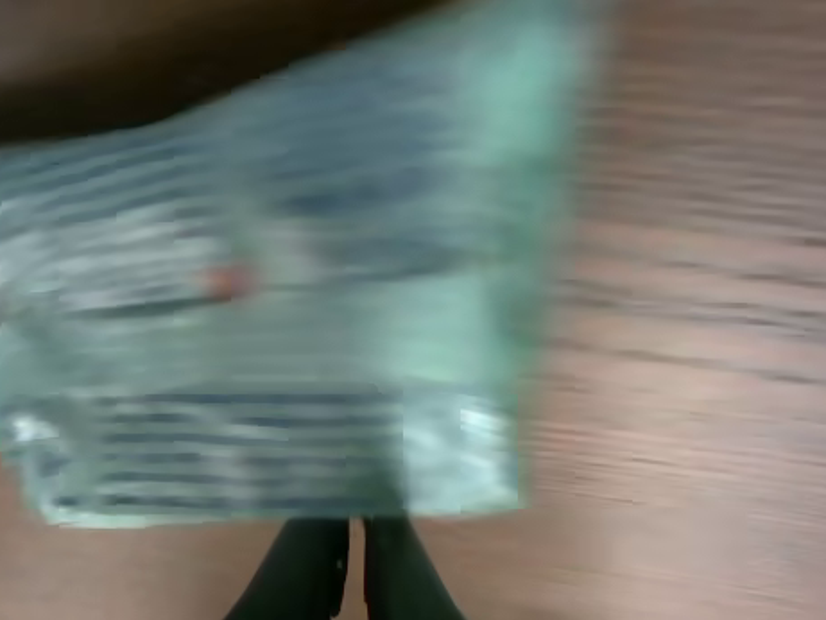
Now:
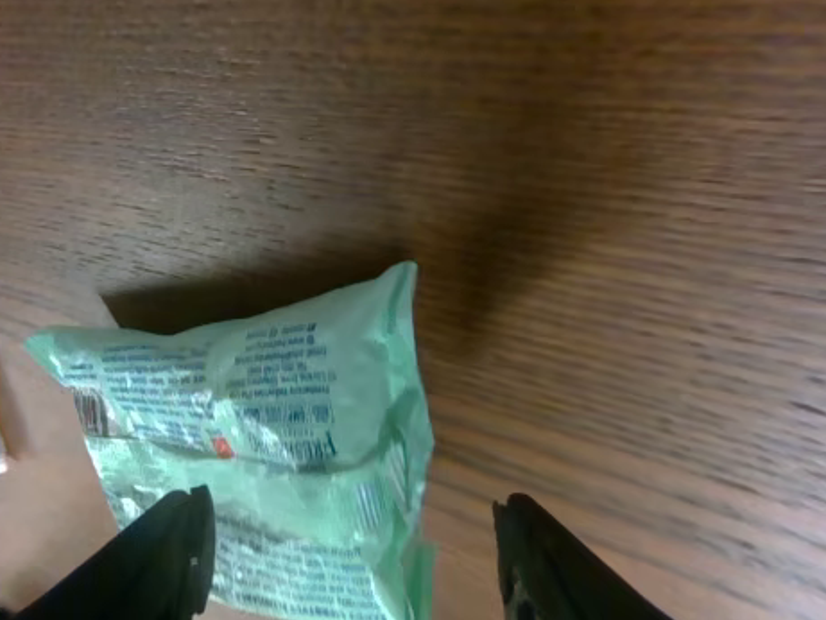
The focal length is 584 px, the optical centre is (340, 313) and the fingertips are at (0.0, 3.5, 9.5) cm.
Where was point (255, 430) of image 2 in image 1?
[308, 232]
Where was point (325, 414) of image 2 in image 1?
[443, 183]
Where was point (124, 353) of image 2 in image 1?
[6, 171]
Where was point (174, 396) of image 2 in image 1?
[124, 217]
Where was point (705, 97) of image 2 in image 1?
out of view
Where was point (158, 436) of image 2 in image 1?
[86, 298]
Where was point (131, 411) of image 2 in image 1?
[28, 267]
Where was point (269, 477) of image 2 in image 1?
[338, 303]
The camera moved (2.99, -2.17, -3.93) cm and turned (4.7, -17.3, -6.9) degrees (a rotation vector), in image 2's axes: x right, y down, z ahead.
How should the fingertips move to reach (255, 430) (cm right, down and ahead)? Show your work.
In image 1: (308, 232)
Lens distortion: small
With the camera's turn undone = (308, 232) rotated by (-4.7, 17.3, 6.9) degrees = (494, 286)
Parallax in x = 494 − 255 = 239 px
Pixels from centre = 494 − 340 = 154 px
Depth = (focal length × move right − pixels from centre × move ahead) ÷ parallax = (584 × 2.99 − 154 × (-3.93)) ÷ 239 = (1746.16 − (-605.22)) ÷ 239 = 2351.38 ÷ 239 = 9.8 cm
Right of the camera = (x − centre x) × depth ÷ focal length = (255 − 340) × 9.8 ÷ 584 = -1.4 cm
Down from the camera = (y − centre y) × depth ÷ focal length = (430 − 313) × 9.8 ÷ 584 = 2.0 cm
From the fingertips = (right, down, depth) − fingertips = (-1.4, 2.0, 9.8) − (0.0, 3.5, 9.5) = (-1.4, -1.5, 0.3) cm
Would the fingertips close on that exact spot? maybe
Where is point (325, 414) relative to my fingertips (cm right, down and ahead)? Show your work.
In image 1: (443, 183)
Lens distortion: small
With the camera's turn undone = (443, 183) rotated by (-4.7, 17.3, 6.9) degrees = (652, 247)
Parallax in x = 652 − 325 = 327 px
Pixels from centre = 652 − 340 = 312 px
Depth = (focal length × move right − pixels from centre × move ahead) ÷ parallax = (584 × 2.99 − 312 × (-3.93)) ÷ 327 = (1746.16 − (-1226.16)) ÷ 327 = 2972.32 ÷ 327 = 9.1 cm
Right of the camera = (x − centre x) × depth ÷ focal length = (325 − 340) × 9.1 ÷ 584 = -0.2 cm
Down from the camera = (y − centre y) × depth ÷ focal length = (414 − 313) × 9.1 ÷ 584 = 1.6 cm
From the fingertips = (right, down, depth) − fingertips = (-0.2, 1.6, 9.1) − (0.0, 3.5, 9.5) = (-0.2, -1.9, -0.4) cm
Would the fingertips close on that exact spot? no
